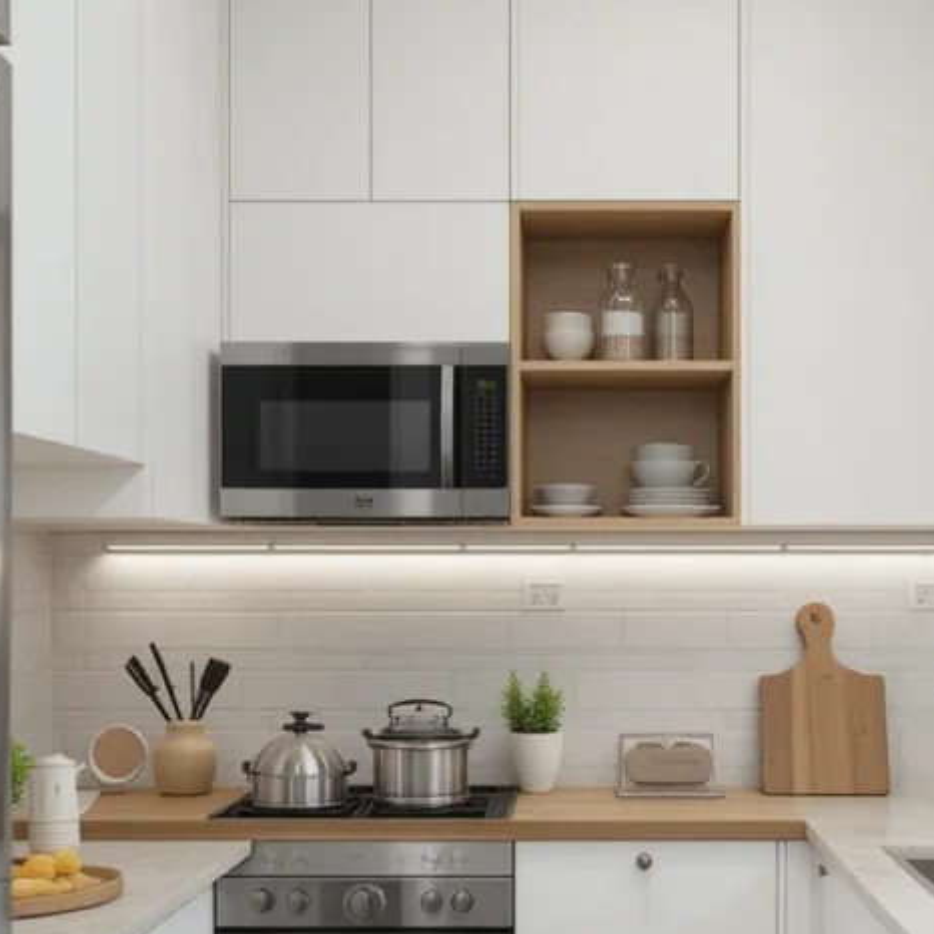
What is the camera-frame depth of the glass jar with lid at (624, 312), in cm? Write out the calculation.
Edges: (623, 261), (623, 363)
Real span across the view ≈ 21.9 cm
Span in the image = 363 − 261 = 102 px
Focal length ≈ 1590 px
Distance = focal length × real span / span in the image = 1590 × 21.9 / 102 = 341.4 cm
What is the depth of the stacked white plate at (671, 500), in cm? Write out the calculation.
Edges: (623, 505), (718, 505)
Real span across the view ≈ 20.3 cm
Span in the image = 718 − 623 = 95 px
Distance = focal length × real span / span in the image = 1590 × 20.3 / 95 = 339.8 cm
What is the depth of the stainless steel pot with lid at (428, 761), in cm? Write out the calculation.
Edges: (363, 737), (478, 737)
Real span across the view ≈ 23.9 cm
Span in the image = 478 − 363 = 115 px
Distance = focal length × real span / span in the image = 1590 × 23.9 / 115 = 330.4 cm
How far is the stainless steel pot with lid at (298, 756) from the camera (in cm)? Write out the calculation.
Edges: (324, 729), (252, 805)
Real span across the view ≈ 21.4 cm
Span in the image = √((324 − 252)² + (805 − 729)²) = 105 px
Distance = focal length × real span / span in the image = 1590 × 21.4 / 105 = 324.1 cm
